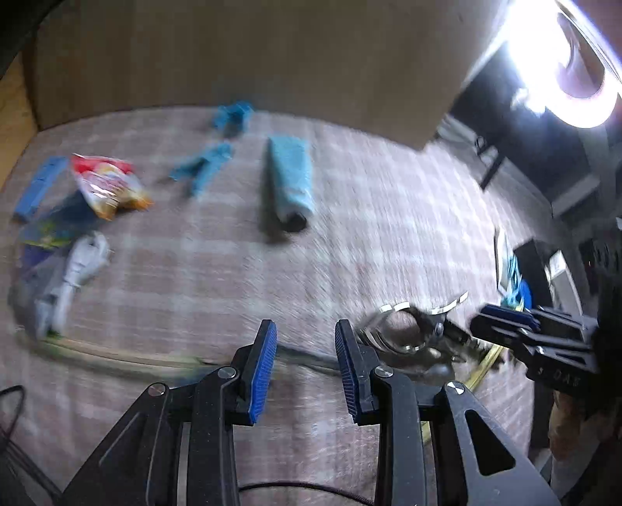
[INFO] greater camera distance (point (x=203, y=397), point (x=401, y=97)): Point (x=401, y=97).
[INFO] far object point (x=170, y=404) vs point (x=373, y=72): Point (x=373, y=72).
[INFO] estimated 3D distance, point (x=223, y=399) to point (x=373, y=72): 33 cm.
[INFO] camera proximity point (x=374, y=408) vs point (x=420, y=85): Point (x=374, y=408).
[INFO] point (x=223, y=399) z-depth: 7 cm.
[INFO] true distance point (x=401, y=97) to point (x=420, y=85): 3 cm.
